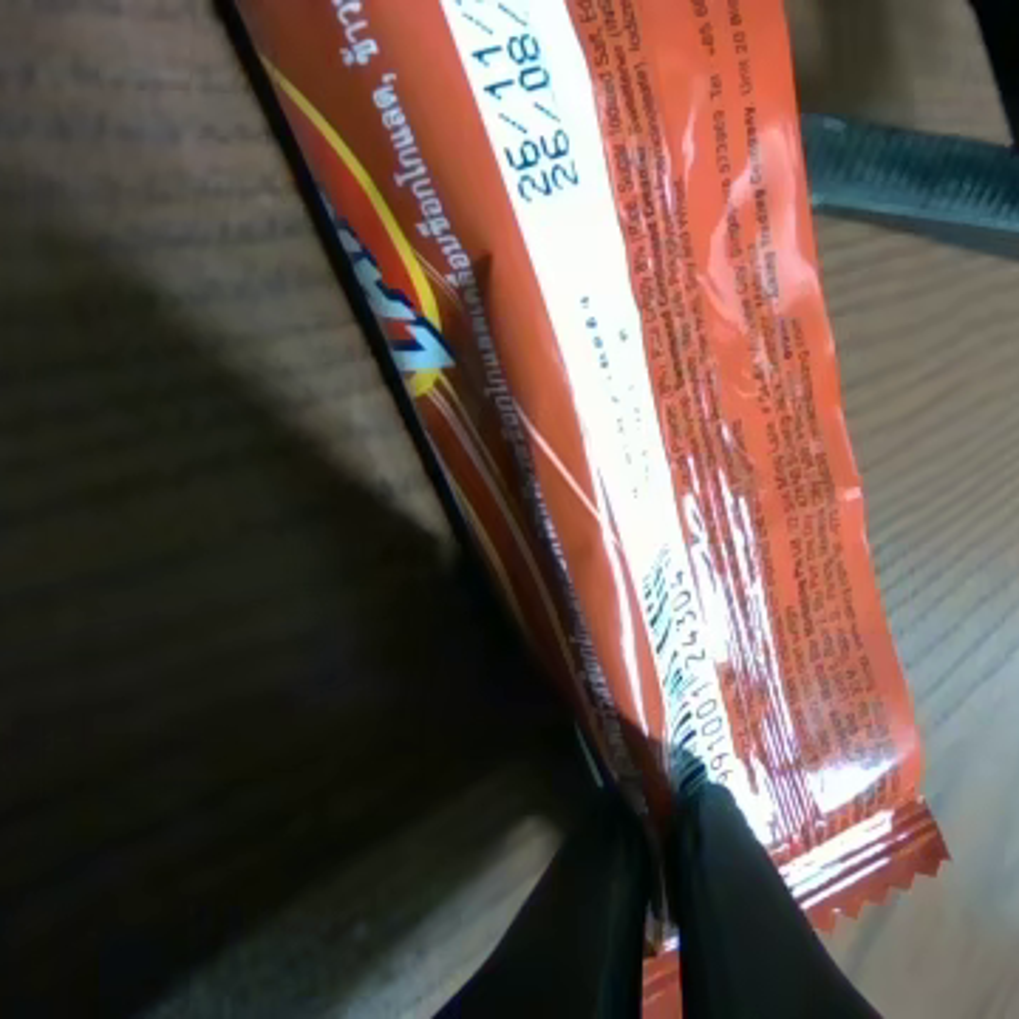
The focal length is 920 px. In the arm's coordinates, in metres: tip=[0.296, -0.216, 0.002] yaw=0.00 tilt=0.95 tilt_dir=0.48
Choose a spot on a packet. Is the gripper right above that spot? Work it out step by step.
Packet: pixel (550, 140)
Going straight down, the gripper lands at: (539, 800)
Offset right in the picture ~ -0.019 m
Offset up in the picture ~ 0.065 m
Picture right, in the arm's axes = (cos(yaw), sin(yaw)) = (cos(0.00), sin(0.00)) = (1.000, 0.000)
Picture up, in the arm's axes = (-sin(yaw), cos(yaw)) = (0.000, 1.000)
Move = offset right * picture right + offset up * picture up = -0.019 * (1.000, 0.000) + 0.065 * (0.000, 1.000) = (-0.019, 0.065) m
Goal = tip + move = (0.296, -0.216) + (-0.019, 0.065) = (0.277, -0.151) m
Length of the move = sqrt((-0.019)**2 + 0.065**2) = 0.068 m
Lined up (within 0.02 m)? 0.068 >= 0.02, so no
